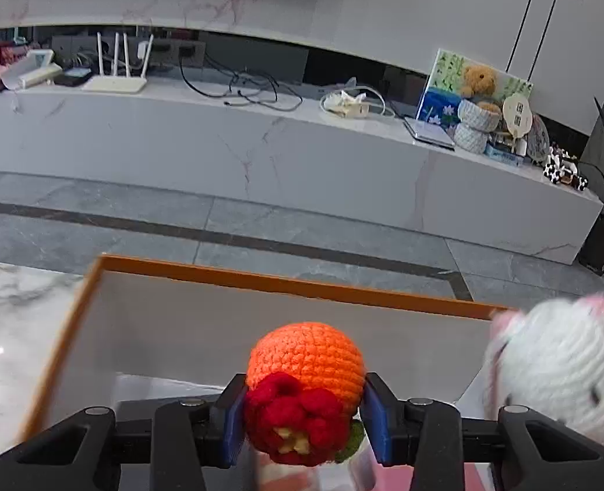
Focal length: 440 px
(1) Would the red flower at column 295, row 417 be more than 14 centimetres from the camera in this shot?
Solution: no
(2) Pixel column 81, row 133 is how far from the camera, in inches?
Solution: 48.0 inches
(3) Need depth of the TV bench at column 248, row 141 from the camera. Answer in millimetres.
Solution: 1273 millimetres
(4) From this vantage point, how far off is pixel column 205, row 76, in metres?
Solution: 1.364 metres
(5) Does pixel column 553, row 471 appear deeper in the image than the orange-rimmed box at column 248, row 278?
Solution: no
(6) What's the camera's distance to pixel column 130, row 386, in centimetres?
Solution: 29.7 centimetres
